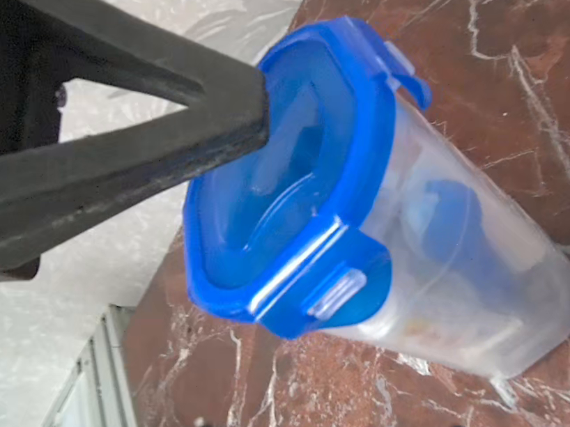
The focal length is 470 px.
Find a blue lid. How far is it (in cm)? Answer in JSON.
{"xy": [288, 268], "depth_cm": 10.7}
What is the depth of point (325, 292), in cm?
10.9
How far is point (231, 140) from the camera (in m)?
0.11
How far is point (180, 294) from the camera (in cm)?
45.6
